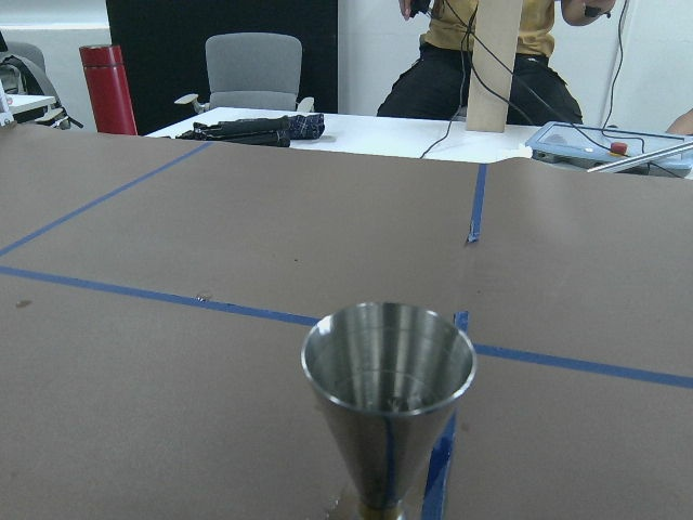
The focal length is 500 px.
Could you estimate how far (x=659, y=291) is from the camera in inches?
15.28

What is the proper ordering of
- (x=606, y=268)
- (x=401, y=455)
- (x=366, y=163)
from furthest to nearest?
(x=366, y=163) > (x=606, y=268) > (x=401, y=455)

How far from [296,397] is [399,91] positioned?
139.1 cm

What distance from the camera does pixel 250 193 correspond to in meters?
0.58

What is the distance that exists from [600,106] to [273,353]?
97.64 inches

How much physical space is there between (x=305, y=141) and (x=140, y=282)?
2.644ft

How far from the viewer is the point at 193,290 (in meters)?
0.39

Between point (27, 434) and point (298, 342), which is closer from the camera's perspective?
point (27, 434)

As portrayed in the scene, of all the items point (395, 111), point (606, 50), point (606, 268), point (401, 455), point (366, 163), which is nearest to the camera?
point (401, 455)

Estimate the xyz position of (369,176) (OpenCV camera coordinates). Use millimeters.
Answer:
(28, -108, 629)

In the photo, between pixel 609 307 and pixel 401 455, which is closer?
pixel 401 455

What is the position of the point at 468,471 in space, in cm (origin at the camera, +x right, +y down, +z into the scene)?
(5.9, 10.2, 24.5)

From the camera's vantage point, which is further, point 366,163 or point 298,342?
point 366,163

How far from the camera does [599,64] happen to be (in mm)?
2254

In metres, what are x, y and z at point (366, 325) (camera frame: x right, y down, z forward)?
(0.006, 0.020, 0.159)

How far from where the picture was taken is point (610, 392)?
0.29m

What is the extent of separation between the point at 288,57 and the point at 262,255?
80.34 inches

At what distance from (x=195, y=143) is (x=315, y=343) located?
0.69m

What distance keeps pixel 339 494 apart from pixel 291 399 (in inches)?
2.71

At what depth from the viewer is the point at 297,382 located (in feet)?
0.99

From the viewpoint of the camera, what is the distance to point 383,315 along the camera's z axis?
0.16m

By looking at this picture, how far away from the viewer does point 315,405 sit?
0.932 feet

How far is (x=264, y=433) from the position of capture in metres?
0.27
